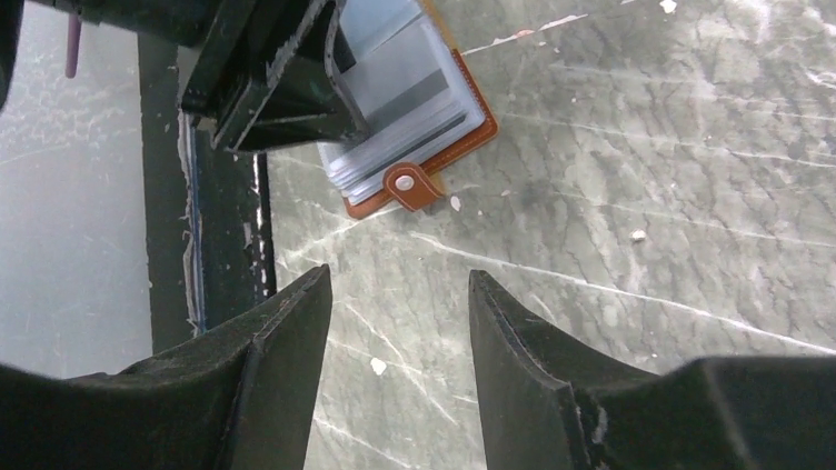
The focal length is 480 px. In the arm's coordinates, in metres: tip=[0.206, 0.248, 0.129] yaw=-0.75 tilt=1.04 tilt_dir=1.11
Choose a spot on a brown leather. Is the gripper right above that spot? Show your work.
Brown leather: at (425, 193)
Where the gripper would land: (505, 275)
Gap right in the picture ≈ -0.036 m
Gap up in the picture ≈ 0.043 m
Picture right, in the arm's axes = (cos(yaw), sin(yaw)) = (cos(-0.75), sin(-0.75)) = (0.732, -0.682)
Picture up, in the arm's axes = (-sin(yaw), cos(yaw)) = (0.682, 0.732)
Move = gap right × picture right + gap up × picture up = -0.036 × (0.732, -0.682) + 0.043 × (0.682, 0.732) = (0.003, 0.056) m
New position = tip + move = (0.206, 0.248) + (0.003, 0.056) = (0.209, 0.304) m
Length of the move = √(0.003² + 0.056²) = 0.056 m
Lined up (within 0.02 m)? 0.056 ≥ 0.02, so no
